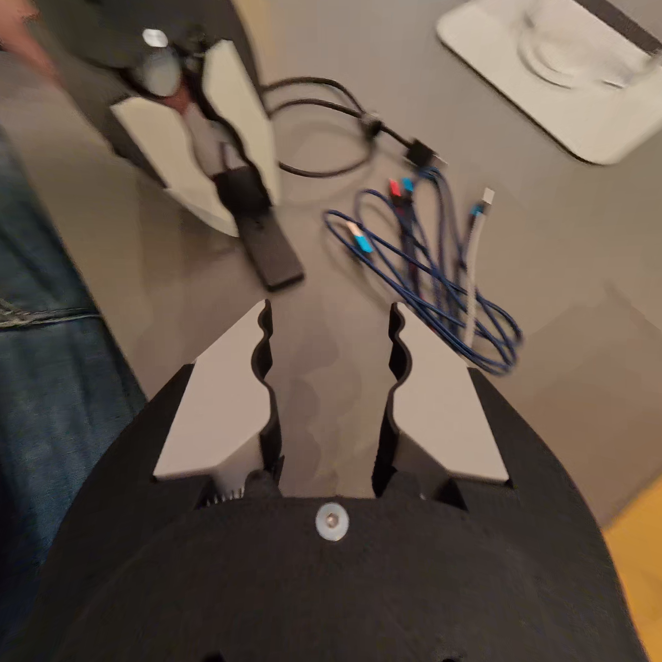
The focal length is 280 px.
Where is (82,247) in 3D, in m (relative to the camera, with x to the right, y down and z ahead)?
(-0.190, -0.064, 0.212)

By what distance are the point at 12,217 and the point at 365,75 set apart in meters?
0.346

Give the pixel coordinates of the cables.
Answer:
[448, 283]

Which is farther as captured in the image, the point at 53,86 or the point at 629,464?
the point at 53,86

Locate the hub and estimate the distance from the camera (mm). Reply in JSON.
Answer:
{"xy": [272, 254], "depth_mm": 208}

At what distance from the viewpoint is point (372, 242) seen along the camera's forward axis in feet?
0.695

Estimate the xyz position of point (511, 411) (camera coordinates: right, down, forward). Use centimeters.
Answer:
(4.9, 2.2, 7.6)

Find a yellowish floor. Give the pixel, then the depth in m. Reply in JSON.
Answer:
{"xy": [637, 573], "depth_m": 0.139}

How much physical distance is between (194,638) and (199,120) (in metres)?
0.330

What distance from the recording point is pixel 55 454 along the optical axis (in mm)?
202

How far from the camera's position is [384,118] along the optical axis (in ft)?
0.855

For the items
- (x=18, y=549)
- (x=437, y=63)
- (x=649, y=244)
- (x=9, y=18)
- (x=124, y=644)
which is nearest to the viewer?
(x=124, y=644)

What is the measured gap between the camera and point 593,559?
4.9 centimetres

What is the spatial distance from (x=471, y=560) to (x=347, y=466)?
0.146 meters

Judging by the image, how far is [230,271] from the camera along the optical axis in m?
0.214

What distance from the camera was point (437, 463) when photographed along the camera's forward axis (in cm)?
6.3

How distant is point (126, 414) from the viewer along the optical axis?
0.750 feet

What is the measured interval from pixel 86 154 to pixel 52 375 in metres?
0.184

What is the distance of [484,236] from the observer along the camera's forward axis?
23.2 centimetres

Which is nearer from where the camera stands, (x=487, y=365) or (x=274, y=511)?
(x=274, y=511)
